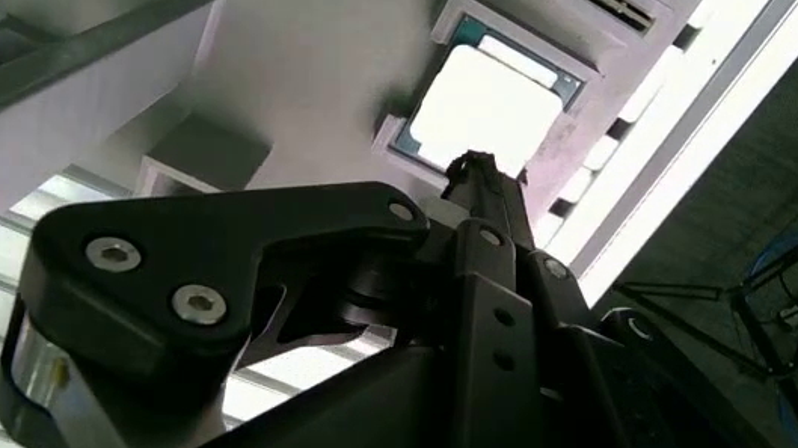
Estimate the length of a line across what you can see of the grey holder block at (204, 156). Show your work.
Actual size ≈ 4.5 cm
Endpoints: (145, 156), (267, 156)
Apparent size = 267 - 145 = 122 px
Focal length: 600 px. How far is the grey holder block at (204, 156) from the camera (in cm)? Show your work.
Distance from the camera = focal length * actual size / apparent size = 600 * 4.5 / 122 = 22.1 cm
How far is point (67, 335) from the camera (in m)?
0.073
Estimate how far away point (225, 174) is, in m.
0.208
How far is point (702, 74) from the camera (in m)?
0.218
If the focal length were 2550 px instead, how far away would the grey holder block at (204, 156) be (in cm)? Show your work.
Distance from the camera = focal length * actual size / apparent size = 2550 * 4.5 / 122 = 94.1 cm
